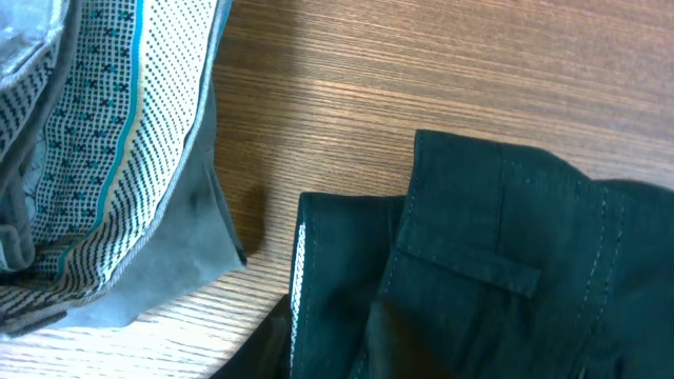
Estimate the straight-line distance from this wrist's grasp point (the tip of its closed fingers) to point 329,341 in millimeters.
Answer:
31

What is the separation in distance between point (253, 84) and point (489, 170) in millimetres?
113

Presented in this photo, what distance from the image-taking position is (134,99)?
100 mm

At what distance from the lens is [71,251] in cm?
8.9

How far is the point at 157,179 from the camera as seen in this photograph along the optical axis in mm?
97

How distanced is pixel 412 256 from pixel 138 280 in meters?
0.10

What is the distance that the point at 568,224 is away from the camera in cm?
14.5

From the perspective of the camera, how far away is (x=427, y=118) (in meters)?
0.17

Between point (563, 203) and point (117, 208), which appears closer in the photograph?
point (117, 208)

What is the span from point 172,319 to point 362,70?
14.6cm

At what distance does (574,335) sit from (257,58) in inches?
7.54

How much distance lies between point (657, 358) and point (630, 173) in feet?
0.30

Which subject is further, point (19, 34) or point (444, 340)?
point (444, 340)

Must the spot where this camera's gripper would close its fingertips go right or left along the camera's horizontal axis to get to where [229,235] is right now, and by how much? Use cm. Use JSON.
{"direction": "left", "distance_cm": 3.9}

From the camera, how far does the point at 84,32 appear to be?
3.70 inches

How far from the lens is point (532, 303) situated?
143 mm

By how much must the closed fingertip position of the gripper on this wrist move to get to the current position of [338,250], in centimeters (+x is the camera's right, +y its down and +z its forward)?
(0.1, -1.2, 2.9)

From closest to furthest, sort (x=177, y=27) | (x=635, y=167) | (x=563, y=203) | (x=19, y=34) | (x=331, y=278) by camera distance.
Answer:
(x=19, y=34)
(x=177, y=27)
(x=331, y=278)
(x=563, y=203)
(x=635, y=167)

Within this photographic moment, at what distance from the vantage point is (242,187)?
15.8 cm

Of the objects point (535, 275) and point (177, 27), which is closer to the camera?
point (177, 27)

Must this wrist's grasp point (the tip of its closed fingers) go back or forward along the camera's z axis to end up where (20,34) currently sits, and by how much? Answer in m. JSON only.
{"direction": "back", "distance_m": 0.018}

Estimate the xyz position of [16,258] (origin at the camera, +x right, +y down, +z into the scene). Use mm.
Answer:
(-79, 17, 84)

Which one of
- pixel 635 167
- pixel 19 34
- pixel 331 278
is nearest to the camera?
pixel 19 34

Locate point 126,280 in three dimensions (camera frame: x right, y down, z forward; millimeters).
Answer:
(-75, 32, 120)

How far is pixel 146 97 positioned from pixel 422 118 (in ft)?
0.40

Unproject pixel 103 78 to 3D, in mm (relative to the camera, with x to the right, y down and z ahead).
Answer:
(-68, -33, 99)

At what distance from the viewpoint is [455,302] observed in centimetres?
13.3
